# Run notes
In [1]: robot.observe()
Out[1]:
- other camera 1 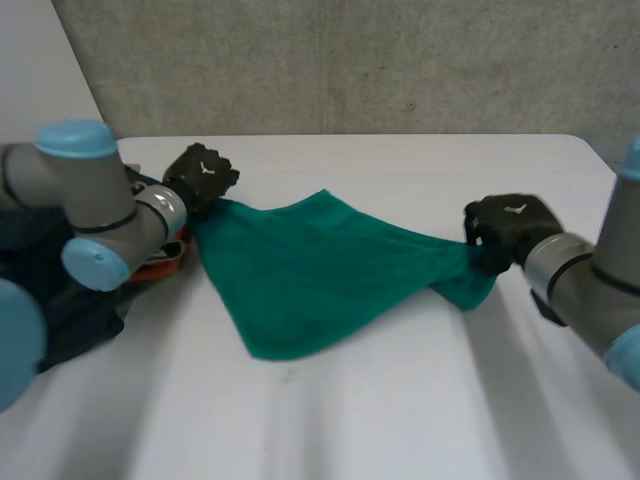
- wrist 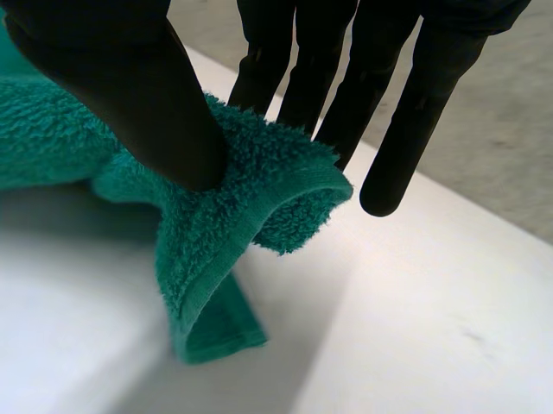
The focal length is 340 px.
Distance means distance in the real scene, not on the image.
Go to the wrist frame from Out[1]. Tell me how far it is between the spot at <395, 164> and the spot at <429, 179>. 55.4 cm
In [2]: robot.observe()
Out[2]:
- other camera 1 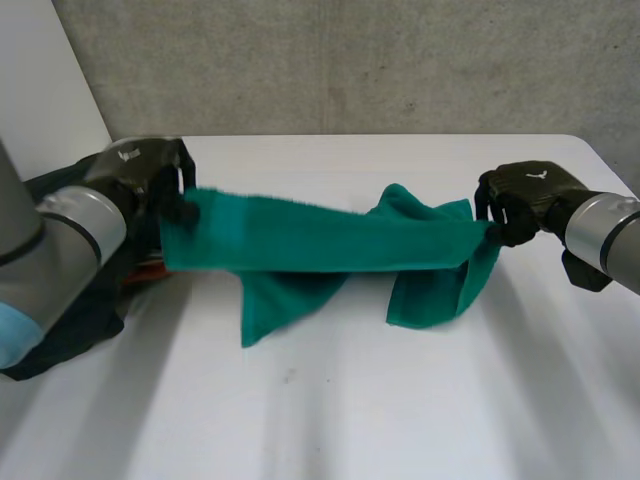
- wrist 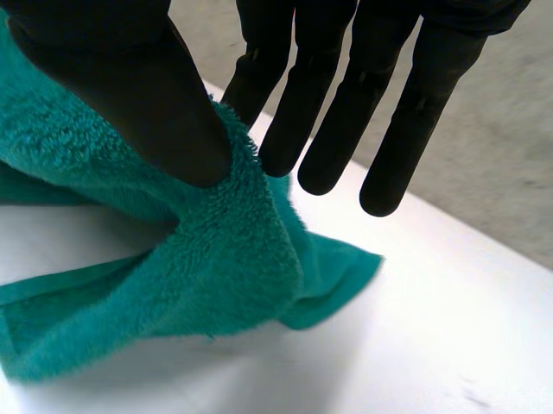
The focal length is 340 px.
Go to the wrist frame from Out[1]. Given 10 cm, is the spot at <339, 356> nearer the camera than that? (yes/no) No
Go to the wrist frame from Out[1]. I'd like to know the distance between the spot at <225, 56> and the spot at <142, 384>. 68.3 cm
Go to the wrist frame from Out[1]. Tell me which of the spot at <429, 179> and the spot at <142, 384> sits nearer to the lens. The spot at <142, 384>
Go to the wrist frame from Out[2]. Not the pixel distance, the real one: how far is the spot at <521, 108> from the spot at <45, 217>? 63.1 cm
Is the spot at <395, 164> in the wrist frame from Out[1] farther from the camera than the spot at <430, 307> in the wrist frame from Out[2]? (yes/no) No
